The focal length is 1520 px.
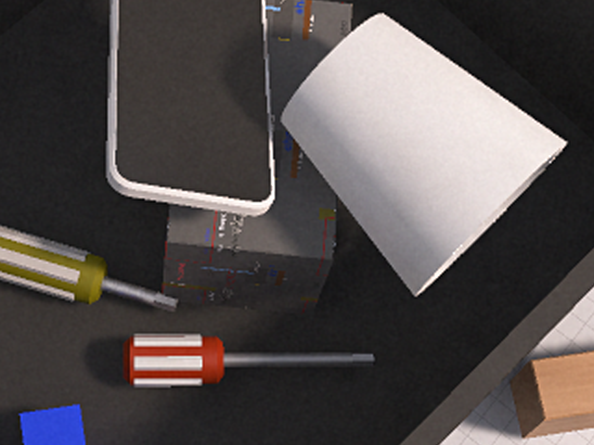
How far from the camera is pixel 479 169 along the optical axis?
0.582m

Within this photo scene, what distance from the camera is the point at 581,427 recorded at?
70.1cm

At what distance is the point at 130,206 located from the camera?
72.1cm

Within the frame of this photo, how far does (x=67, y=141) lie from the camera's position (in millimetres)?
729

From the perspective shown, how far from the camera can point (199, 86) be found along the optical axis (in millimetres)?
628

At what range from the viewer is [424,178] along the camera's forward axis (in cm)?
58.6

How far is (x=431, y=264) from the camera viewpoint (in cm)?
59.1
